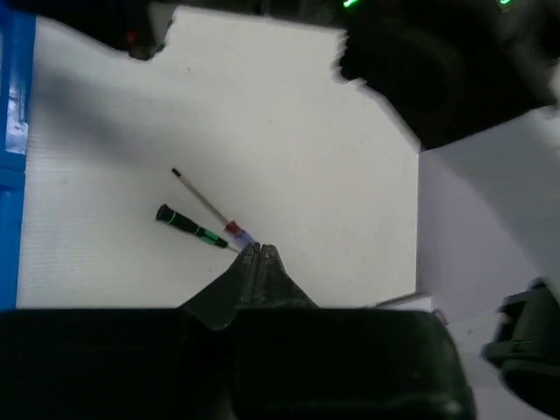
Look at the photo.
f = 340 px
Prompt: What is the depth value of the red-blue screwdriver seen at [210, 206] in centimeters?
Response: Approximately 42.7 cm.

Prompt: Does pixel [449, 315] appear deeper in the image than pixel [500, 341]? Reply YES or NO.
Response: YES.

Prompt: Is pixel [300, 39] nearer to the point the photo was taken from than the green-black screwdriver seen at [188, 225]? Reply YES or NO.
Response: NO.

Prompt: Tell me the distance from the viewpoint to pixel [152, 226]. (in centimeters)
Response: Approximately 38.4 cm.

